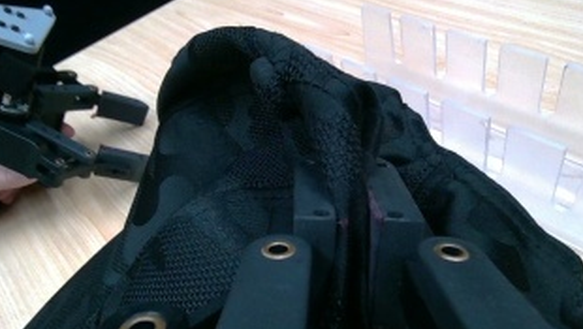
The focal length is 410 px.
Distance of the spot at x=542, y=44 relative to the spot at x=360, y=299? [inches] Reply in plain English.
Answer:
I'd say 14.3in.
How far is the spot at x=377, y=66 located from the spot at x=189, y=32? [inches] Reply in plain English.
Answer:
Roughly 10.0in.
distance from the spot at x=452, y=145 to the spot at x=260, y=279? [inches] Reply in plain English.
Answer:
Looks like 8.0in.
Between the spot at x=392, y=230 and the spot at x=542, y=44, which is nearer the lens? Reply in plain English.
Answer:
The spot at x=392, y=230 is in front.
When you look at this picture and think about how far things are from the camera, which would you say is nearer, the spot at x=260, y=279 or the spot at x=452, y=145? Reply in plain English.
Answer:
Looks like the spot at x=260, y=279.
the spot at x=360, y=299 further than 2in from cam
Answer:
yep
